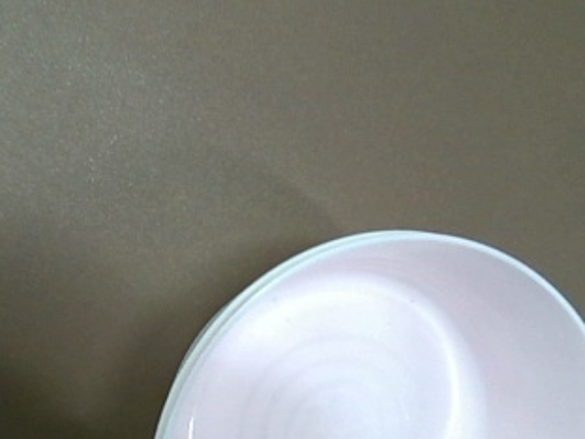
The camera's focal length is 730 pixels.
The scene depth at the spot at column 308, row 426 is 20.1 cm.
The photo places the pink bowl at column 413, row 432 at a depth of 20.9 cm.
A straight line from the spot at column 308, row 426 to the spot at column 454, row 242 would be 6.6 cm long.
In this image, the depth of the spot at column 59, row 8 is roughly 18.9 cm.
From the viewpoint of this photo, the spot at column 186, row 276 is 20.1 cm away.
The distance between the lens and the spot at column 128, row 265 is 19.5 cm.
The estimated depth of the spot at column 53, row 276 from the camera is 18.9 cm.
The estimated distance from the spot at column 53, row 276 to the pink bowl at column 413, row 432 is 10.9 cm.
